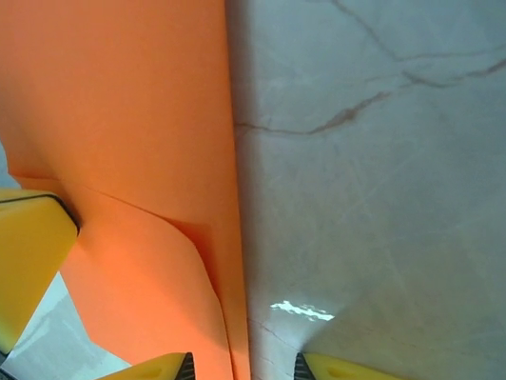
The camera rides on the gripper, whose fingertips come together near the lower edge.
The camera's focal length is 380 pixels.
**Could you estimate how far the orange paper sheet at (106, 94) is from the fingertips of the gripper, in cm? Return JSON.**
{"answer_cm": 7.2}

